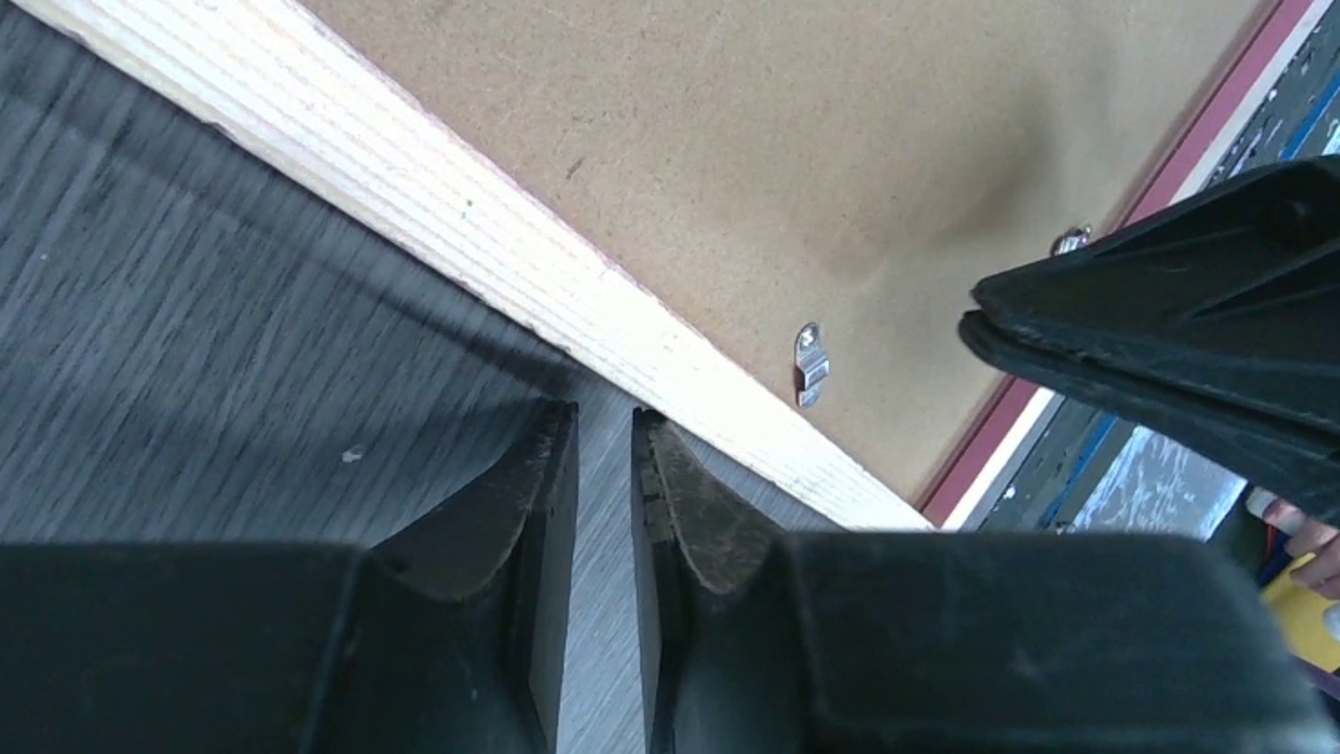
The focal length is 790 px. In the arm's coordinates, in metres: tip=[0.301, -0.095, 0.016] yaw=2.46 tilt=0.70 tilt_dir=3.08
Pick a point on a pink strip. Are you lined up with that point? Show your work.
Pink strip: pixel (1219, 109)
Where the gripper would land if lowered straight down: (581, 402)
Error right in the image ≈ 0.243 m
Error up in the image ≈ 0.028 m
Image right, in the arm's axes = (cos(yaw), sin(yaw)) = (cos(2.46), sin(2.46)) = (-0.777, 0.630)
Image up, in the arm's axes = (-sin(yaw), cos(yaw)) = (-0.630, -0.777)
Move = error right × image right + error up × image up = 0.243 × (-0.777, 0.630) + 0.028 × (-0.630, -0.777) = (-0.206, 0.131) m
New position = tip + move = (0.301, -0.095) + (-0.206, 0.131) = (0.095, 0.036) m
Length of the move = √((-0.206)² + 0.131²) = 0.244 m
Lined up (within 0.02 m)? 0.244 ≥ 0.02, so no
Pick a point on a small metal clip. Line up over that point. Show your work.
Small metal clip: pixel (813, 365)
Where the gripper would land if lowered straight down: (581, 402)
Error right in the image ≈ 0.057 m
Error up in the image ≈ -0.007 m, ignoring height (the point only appears above the landing spot because of the viewpoint)
Image right, in the arm's axes = (cos(yaw), sin(yaw)) = (cos(2.46), sin(2.46)) = (-0.777, 0.630)
Image up, in the arm's axes = (-sin(yaw), cos(yaw)) = (-0.630, -0.777)
Move = error right × image right + error up × image up = 0.057 × (-0.777, 0.630) + (-0.007) × (-0.630, -0.777) = (-0.040, 0.041) m
New position = tip + move = (0.301, -0.095) + (-0.040, 0.041) = (0.261, -0.054) m
Length of the move = √((-0.040)² + 0.041²) = 0.057 m
Lined up already (within 0.02 m)? 0.057 ≥ 0.02, so no
